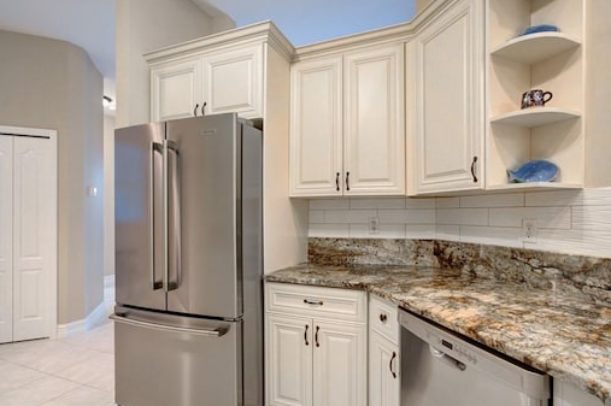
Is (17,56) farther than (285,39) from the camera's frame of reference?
Yes

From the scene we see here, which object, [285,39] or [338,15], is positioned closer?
[285,39]

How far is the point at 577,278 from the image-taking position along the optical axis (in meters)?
1.30

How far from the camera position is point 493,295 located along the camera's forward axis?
1.34 meters

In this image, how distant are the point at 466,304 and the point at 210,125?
1538 millimetres

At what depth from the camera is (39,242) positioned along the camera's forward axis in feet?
11.6

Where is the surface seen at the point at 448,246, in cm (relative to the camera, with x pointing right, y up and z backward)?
(96, -29, -206)

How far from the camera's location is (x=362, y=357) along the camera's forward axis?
168cm

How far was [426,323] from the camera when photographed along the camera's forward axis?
1.21 meters

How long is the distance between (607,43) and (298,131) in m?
1.67

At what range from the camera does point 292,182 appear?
2288 millimetres

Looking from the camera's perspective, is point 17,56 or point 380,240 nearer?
point 380,240

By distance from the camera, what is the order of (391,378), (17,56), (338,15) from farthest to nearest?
(17,56) > (338,15) > (391,378)

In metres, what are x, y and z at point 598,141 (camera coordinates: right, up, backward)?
(1.23, 0.26, -1.26)

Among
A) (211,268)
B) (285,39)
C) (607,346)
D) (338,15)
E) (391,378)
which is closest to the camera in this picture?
(607,346)

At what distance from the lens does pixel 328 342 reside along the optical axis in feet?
5.81

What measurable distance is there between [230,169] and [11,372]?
106 inches

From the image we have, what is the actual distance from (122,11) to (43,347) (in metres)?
3.12

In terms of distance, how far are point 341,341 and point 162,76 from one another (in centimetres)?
216

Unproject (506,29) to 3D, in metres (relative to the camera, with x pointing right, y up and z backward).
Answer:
(0.98, 0.84, -1.50)

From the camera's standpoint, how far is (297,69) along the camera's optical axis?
2315 mm

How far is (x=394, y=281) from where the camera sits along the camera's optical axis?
5.62 ft

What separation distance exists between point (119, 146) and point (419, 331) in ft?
6.49
